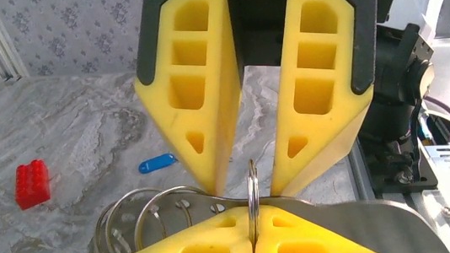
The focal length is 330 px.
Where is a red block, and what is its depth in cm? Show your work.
Pixel: (32, 183)
Edges: (16, 184), (49, 184)
Span in the image = 49 - 16 = 33 px
Physical span ≈ 3.8 cm
Depth = focal length * physical span / span in the image = 330 * 3.8 / 33 = 38.0 cm
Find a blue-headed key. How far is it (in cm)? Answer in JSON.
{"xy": [157, 163], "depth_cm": 43.4}
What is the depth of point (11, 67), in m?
0.773
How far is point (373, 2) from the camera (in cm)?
9.6
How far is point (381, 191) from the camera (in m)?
0.362
